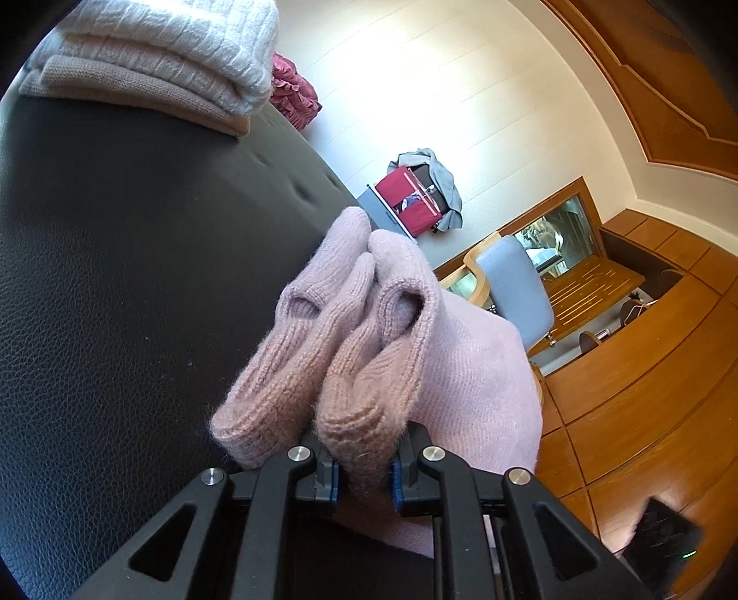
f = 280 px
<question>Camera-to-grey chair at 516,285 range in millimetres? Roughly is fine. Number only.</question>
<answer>944</answer>
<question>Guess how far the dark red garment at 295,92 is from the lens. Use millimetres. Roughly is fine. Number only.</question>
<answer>1059</answer>
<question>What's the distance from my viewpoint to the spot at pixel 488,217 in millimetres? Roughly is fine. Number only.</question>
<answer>2190</answer>
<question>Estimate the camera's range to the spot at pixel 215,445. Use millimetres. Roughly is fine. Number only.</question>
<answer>82</answer>
